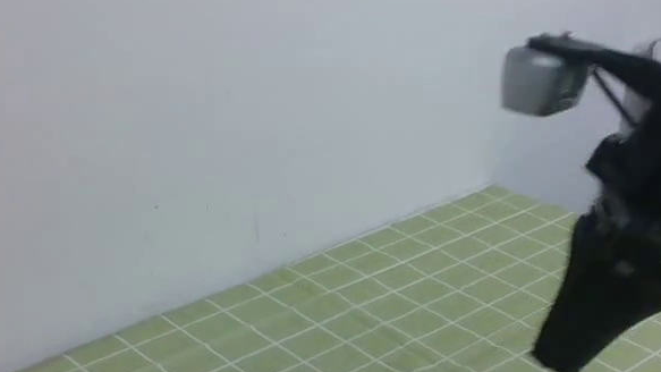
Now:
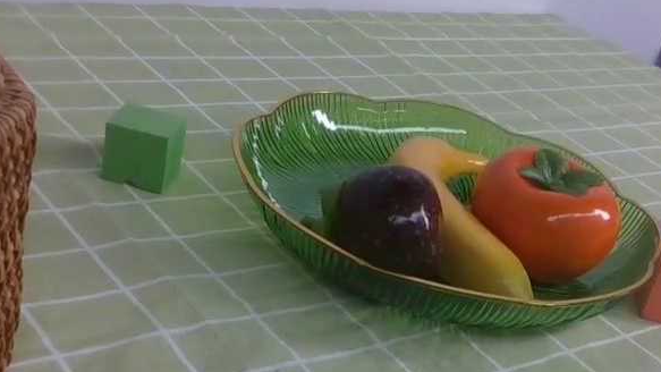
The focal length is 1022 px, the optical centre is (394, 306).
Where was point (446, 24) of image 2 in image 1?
[397, 241]
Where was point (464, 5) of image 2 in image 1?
[410, 213]
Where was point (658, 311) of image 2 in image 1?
out of view
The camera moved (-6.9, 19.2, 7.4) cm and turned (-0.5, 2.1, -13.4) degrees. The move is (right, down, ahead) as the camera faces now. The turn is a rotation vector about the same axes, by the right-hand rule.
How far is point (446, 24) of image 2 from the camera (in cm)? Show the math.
Same point in image 1: (397, 241)
Lens distortion: small
With the camera's turn undone = (397, 241) rotated by (0.5, -2.1, 13.4) degrees = (376, 230)
Disparity in y = 230 − 24 = 206 px
Pixels from centre = 230 − 306 = -76 px
Depth = (focal length × move down − pixels from centre × move ahead) ÷ disparity = (1022 × 19.2 − (-76) × 7.4) ÷ 206 = (19622.4 − (-562.4)) ÷ 206 = 20184.8 ÷ 206 = 98.0 cm
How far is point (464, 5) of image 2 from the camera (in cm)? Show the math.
Same point in image 1: (410, 213)
Lens distortion: small
With the camera's turn undone = (410, 213) rotated by (0.5, -2.1, 13.4) degrees = (395, 206)
Disparity in y = 206 − 5 = 201 px
Pixels from centre = 206 − 306 = -100 px
Depth = (focal length × move down − pixels from centre × move ahead) ÷ disparity = (1022 × 19.2 − (-100) × 7.4) ÷ 201 = (19622.4 − (-740)) ÷ 201 = 20362.4 ÷ 201 = 101.3 cm
